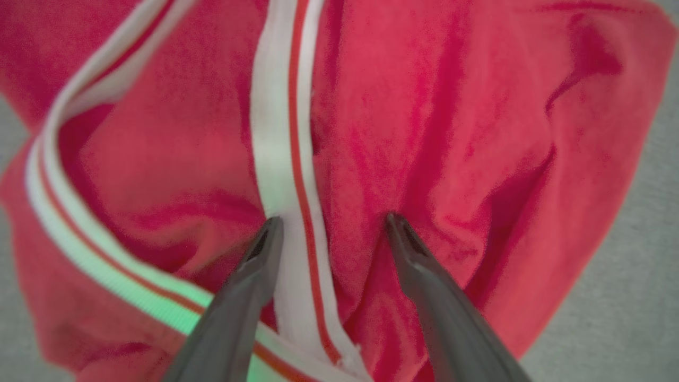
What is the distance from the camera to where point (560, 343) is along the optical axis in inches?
5.08

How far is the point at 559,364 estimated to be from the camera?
12.9cm

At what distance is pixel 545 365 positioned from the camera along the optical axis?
128 millimetres

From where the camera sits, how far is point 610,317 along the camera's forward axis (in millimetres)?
132

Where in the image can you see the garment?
(451, 132)

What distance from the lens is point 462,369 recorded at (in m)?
0.055

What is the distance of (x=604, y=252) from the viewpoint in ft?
0.440

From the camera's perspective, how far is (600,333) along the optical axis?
0.429 ft

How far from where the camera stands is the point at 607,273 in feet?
0.437
